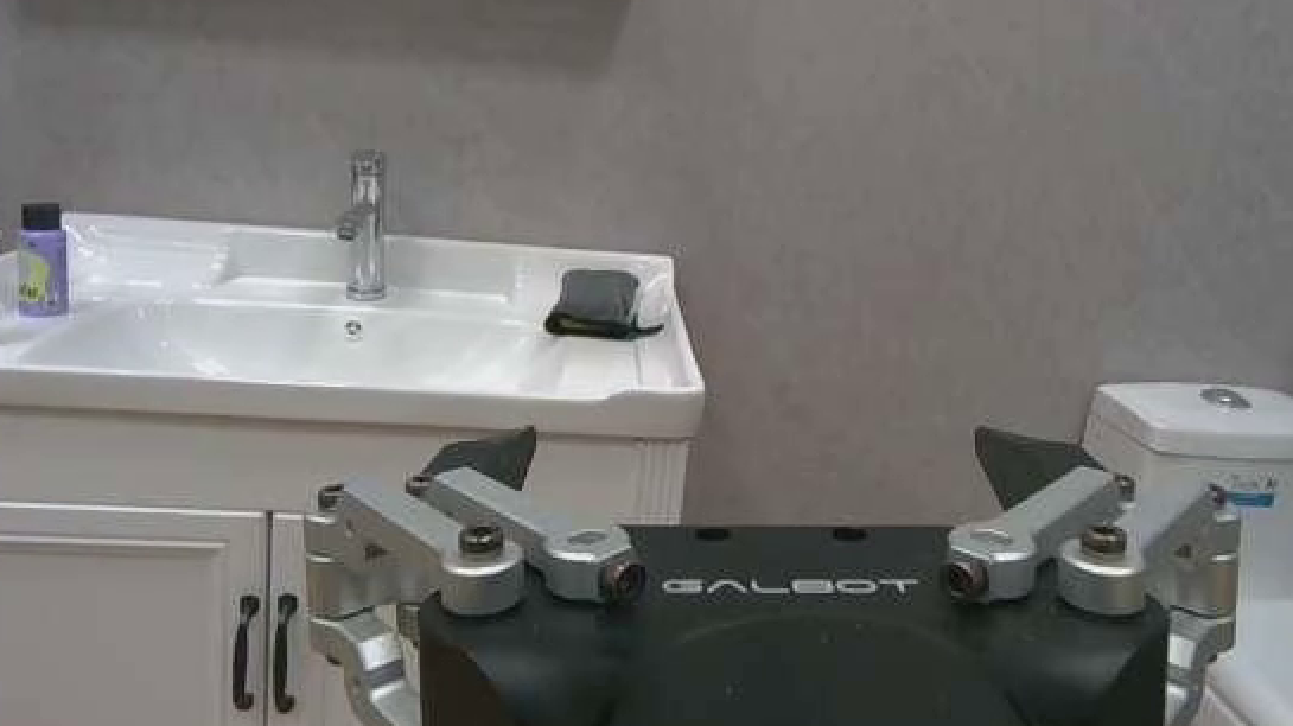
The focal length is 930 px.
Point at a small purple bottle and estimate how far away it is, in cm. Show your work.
Pixel: (43, 259)
Opposite edges: (42, 205), (42, 316)
Size in pixels = 316 − 205 = 111 px
Real size ≈ 12.3 cm
Depth = focal length × real size ÷ size in pixels = 930 × 12.3 ÷ 111 = 103.1 cm
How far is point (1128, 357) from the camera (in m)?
1.49
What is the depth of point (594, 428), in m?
0.89
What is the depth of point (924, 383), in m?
1.45
